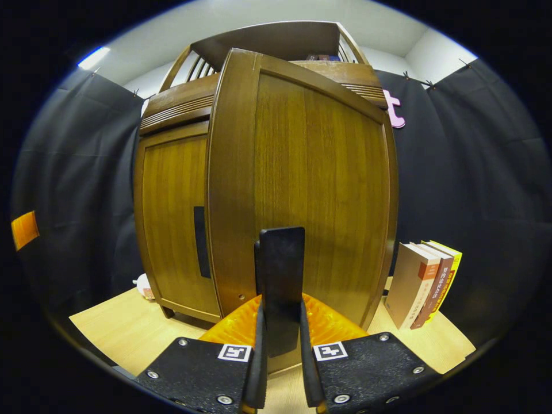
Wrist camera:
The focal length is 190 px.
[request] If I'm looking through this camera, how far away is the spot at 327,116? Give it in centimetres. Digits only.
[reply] 18.3
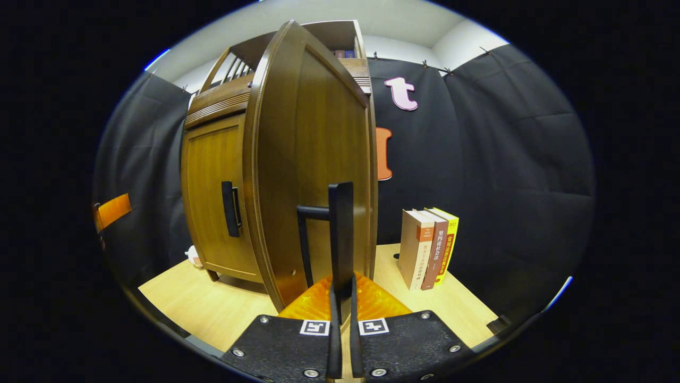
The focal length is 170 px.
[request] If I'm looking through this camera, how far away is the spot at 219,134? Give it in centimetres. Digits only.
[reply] 10.1
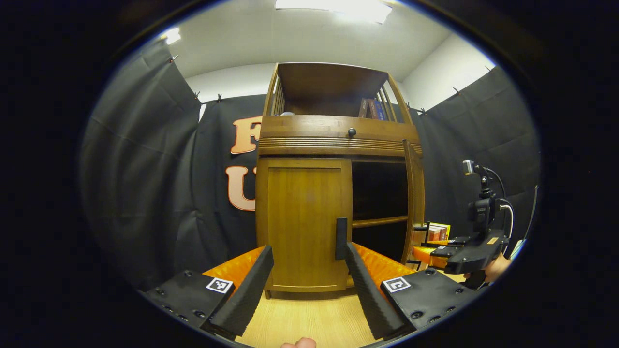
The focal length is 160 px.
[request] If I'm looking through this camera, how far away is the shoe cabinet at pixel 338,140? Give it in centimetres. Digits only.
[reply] 47.2
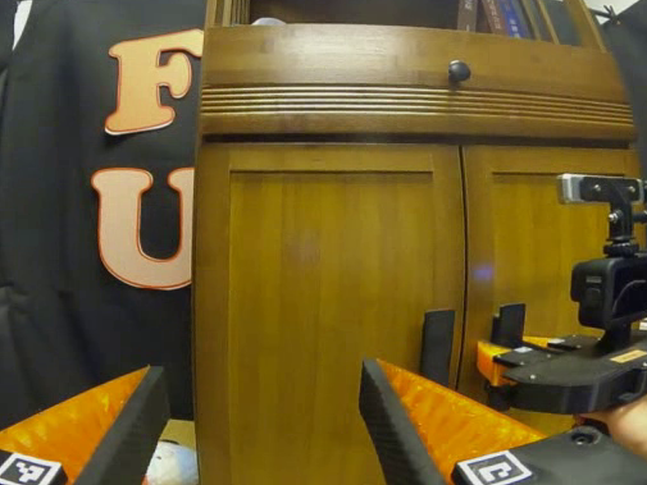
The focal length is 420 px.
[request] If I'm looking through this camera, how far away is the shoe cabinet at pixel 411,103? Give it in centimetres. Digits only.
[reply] 42.6
